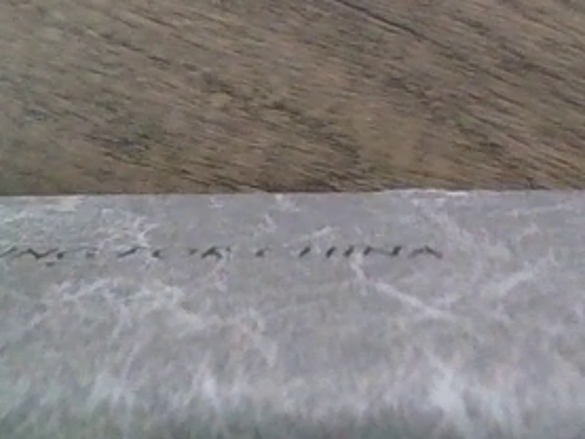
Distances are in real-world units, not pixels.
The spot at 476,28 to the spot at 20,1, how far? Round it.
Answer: The distance from the spot at 476,28 to the spot at 20,1 is 8 cm.
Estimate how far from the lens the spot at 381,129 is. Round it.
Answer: The estimated depth of the spot at 381,129 from the camera is 13 cm.
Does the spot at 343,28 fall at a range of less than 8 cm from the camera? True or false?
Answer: false
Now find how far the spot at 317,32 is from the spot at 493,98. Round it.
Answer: The distance separating the spot at 493,98 and the spot at 317,32 is roughly 3 cm.
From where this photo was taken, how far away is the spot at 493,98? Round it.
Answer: The camera depth at the spot at 493,98 is 13 cm.
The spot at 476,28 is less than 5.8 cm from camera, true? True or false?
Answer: false
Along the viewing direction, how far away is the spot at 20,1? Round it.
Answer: From where the picture was taken, the spot at 20,1 is about 15 cm away.
